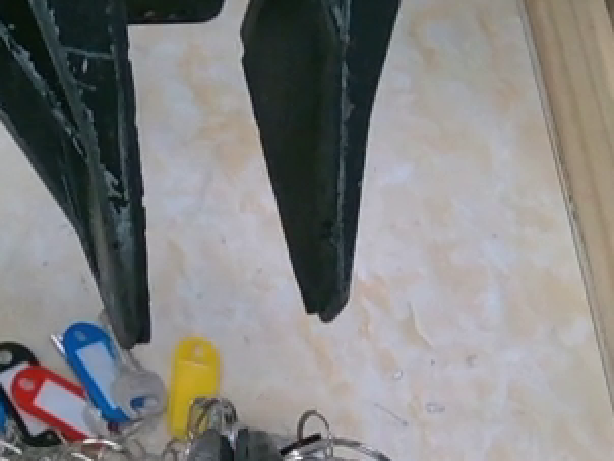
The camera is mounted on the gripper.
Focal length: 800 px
camera range to the spot at column 401, row 189:
45.2 cm
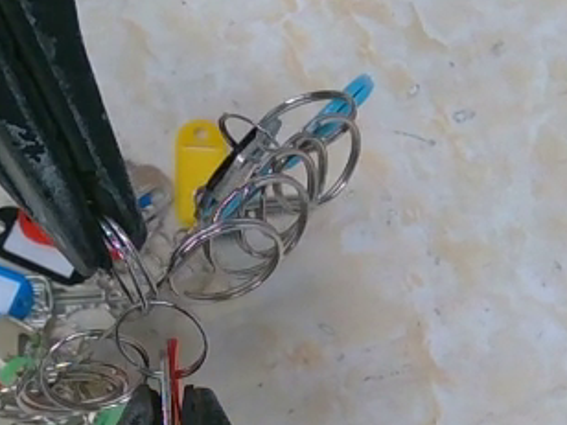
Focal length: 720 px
camera range to the spot at column 310, row 297:
30.4 cm
